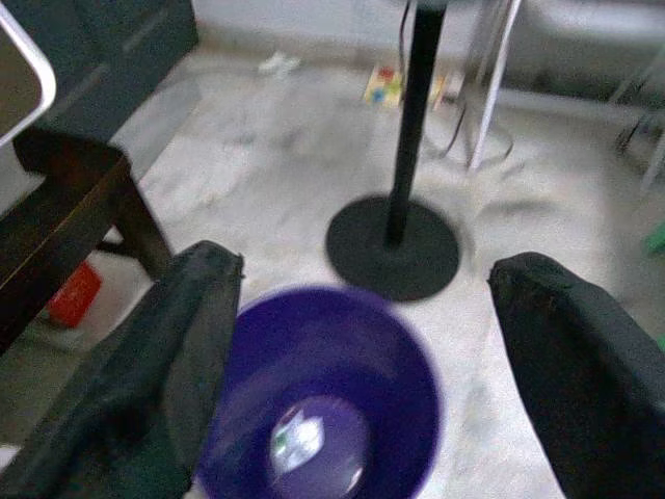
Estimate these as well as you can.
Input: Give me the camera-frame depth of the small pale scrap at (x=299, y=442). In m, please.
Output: 0.676 meters
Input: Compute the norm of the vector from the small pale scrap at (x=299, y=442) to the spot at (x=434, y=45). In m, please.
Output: 0.633 meters
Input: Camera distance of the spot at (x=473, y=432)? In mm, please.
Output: 703 millimeters
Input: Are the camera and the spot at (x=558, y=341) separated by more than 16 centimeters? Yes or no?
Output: no
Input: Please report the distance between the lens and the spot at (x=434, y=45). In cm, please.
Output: 57.0 centimeters
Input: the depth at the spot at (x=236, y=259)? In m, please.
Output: 0.095 meters
